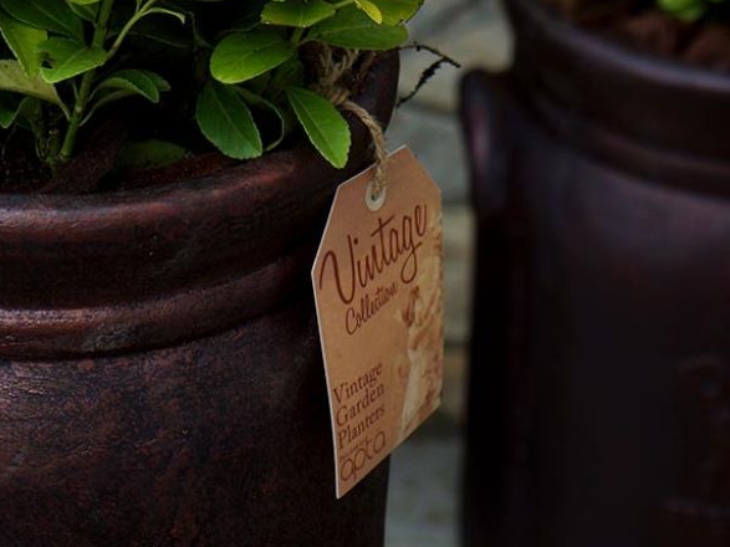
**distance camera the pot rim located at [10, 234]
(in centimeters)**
Around 82.5 cm.

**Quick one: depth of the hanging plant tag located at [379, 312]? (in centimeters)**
The camera is 90.5 cm from the hanging plant tag located at [379, 312].

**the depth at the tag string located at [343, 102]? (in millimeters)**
About 881 mm from the camera.

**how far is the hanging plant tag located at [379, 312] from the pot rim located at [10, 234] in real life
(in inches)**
Around 5.7 in, point to point.

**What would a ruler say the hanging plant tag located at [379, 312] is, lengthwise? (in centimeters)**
It measures roughly 11.2 cm.

